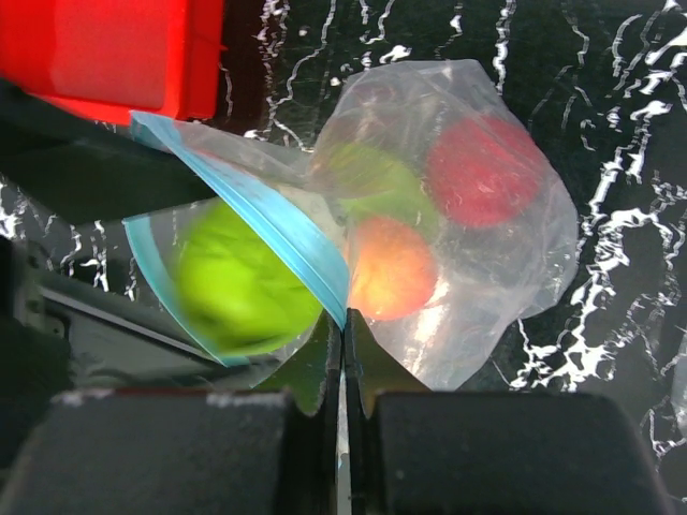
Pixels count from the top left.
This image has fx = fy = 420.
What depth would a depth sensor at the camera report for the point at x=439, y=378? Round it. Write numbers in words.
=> thirty-six centimetres
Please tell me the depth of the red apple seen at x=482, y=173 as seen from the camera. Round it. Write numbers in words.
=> thirty-three centimetres
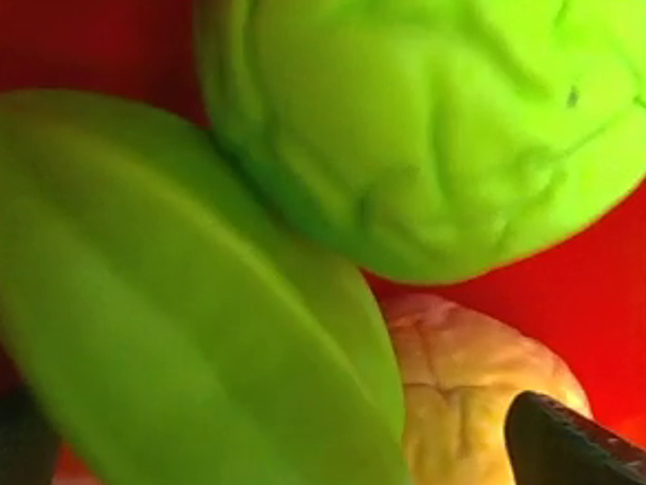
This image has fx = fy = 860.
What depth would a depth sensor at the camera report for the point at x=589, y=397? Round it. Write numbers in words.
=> twenty centimetres
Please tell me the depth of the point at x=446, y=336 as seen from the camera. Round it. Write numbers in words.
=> eighteen centimetres
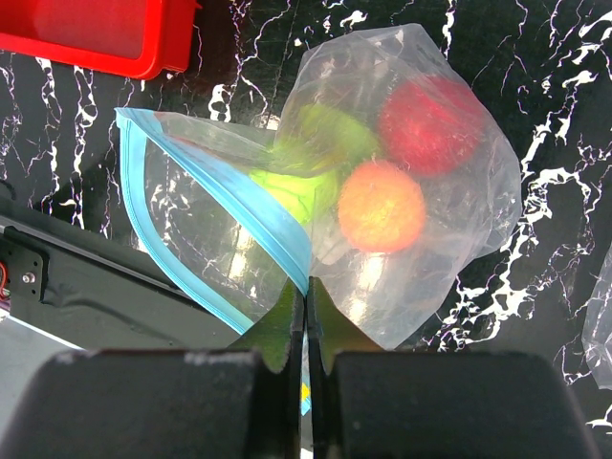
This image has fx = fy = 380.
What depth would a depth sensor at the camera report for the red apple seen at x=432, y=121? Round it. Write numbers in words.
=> thirty-three centimetres
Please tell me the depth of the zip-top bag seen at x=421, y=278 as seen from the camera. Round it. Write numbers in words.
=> thirty-five centimetres
